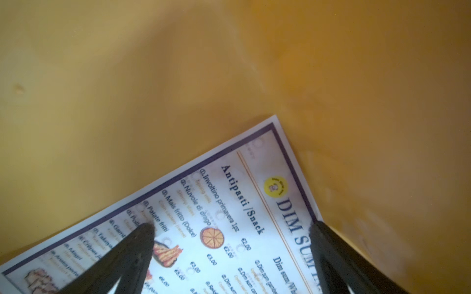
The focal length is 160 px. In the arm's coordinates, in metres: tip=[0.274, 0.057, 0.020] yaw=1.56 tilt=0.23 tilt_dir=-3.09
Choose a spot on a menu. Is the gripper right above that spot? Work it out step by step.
Menu: pixel (231, 210)
Going straight down, the gripper lands at: (232, 228)
Gap right in the image ≈ 0.000 m
Gap up in the image ≈ 0.012 m
Image right, in the arm's axes = (cos(yaw), sin(yaw)) = (cos(1.56), sin(1.56)) = (0.011, 1.000)
Image up, in the arm's axes = (-sin(yaw), cos(yaw)) = (-1.000, 0.011)
Move = gap right * image right + gap up * image up = 0.000 * (0.011, 1.000) + 0.012 * (-1.000, 0.011) = (-0.012, 0.000) m
New position = tip + move = (0.274, 0.057) + (-0.012, 0.000) = (0.262, 0.057) m
Length of the move = sqrt((-0.012)^2 + 0.000^2) = 0.012 m
Lined up (within 0.02 m)? 0.012 < 0.02, so yes
